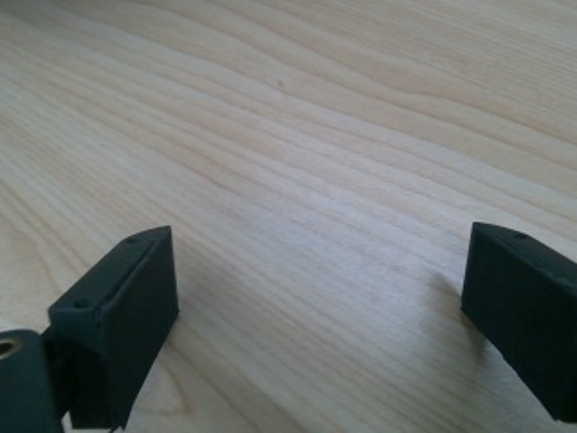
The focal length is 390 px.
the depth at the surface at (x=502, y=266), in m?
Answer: Roughly 0.074 metres from the viewpoint.
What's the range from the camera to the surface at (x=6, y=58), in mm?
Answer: 151 millimetres, roughly.
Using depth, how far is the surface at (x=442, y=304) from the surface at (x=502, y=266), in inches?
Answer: About 1.2 inches, straight-line.
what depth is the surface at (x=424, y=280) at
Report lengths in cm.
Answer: Somewhere near 10.6 centimetres.
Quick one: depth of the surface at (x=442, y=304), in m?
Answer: That's 0.102 metres.
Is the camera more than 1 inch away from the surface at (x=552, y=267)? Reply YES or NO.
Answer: YES
